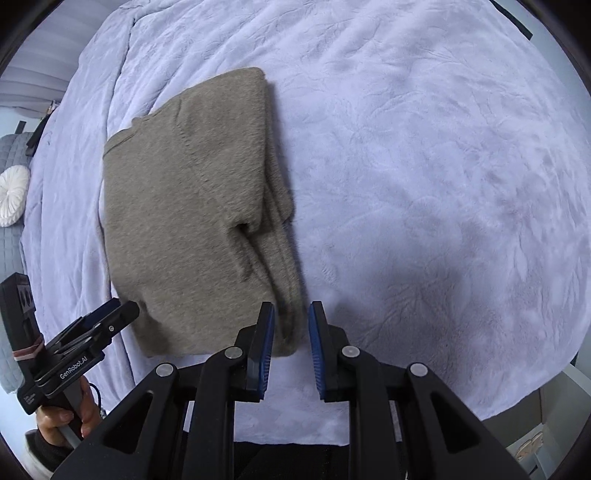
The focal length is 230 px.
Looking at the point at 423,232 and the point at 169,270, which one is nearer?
the point at 423,232

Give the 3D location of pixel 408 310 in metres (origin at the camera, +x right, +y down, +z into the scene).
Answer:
(0.077, 0.039, 0.131)

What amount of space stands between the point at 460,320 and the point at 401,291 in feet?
0.160

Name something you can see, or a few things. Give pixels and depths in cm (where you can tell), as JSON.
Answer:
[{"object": "white round cushion", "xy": [13, 194]}, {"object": "sweater", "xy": [184, 221], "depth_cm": 15.6}]

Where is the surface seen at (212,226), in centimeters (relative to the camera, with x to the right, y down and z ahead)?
(-5.1, -1.6, 14.5)

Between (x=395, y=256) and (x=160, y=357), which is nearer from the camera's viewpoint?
(x=395, y=256)

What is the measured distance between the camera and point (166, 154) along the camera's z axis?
0.567 ft

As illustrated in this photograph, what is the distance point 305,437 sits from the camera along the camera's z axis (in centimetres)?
14.6

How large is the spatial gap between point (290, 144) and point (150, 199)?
0.433ft

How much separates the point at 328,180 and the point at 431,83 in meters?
0.131

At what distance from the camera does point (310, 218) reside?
0.160 metres

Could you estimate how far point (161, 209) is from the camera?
16.7cm

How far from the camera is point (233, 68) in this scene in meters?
0.183

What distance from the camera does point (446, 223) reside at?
124 mm

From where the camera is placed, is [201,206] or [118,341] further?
[118,341]

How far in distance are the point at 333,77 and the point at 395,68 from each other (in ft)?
0.188

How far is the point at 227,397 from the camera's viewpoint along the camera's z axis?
2.14 inches

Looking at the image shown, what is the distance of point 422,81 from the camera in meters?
0.125
